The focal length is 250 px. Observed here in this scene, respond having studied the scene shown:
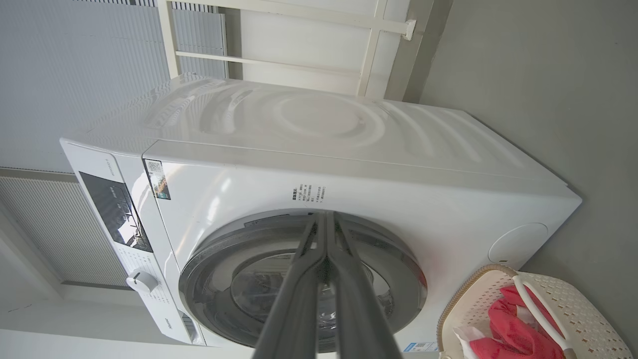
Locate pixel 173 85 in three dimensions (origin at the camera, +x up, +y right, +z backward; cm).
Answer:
(28.3, -35.8, -60.1)

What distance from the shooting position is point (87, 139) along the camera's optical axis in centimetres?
34.3

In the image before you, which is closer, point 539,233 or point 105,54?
point 539,233

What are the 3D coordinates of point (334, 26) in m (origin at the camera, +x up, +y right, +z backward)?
(0.796, 0.075, -1.111)

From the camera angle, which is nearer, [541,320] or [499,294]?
[541,320]

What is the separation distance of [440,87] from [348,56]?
1.616 ft

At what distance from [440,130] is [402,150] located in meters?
0.188

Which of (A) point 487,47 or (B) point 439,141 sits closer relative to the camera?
(B) point 439,141

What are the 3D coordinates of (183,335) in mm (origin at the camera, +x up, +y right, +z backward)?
(-340, -335, -602)

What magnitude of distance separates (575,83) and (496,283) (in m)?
0.415

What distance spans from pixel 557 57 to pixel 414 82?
24.51 inches

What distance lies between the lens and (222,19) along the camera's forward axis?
3.532ft

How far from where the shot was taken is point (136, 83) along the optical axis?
1196mm

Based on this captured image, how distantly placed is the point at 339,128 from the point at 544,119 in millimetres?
441

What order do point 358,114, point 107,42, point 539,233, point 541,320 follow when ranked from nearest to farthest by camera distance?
point 541,320
point 539,233
point 358,114
point 107,42

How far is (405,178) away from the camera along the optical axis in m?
0.374

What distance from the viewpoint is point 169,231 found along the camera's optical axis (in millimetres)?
416

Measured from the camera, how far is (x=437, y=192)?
379mm

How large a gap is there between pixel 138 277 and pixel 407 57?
1238 mm

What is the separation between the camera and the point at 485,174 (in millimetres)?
404

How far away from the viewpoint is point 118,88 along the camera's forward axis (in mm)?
1203

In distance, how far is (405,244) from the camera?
16.47 inches

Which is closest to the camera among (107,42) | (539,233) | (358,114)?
(539,233)
